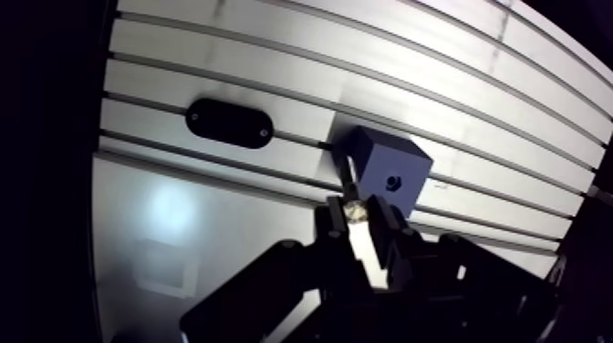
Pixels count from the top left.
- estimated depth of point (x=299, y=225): 450mm
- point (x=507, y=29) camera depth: 367mm
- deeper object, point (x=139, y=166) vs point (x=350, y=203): Point (x=139, y=166)
